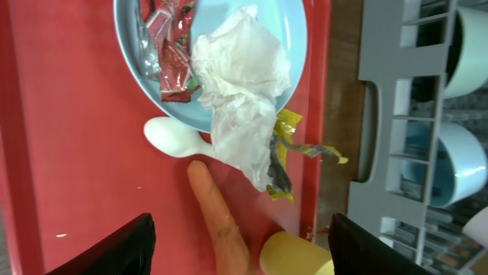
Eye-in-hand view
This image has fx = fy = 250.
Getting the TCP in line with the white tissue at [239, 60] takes 3 millimeters left and 40 millimeters up.
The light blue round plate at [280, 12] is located 236 millimeters from the end effector's fingertips.
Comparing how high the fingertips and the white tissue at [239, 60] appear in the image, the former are lower.
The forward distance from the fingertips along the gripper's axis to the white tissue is 136 millimeters.
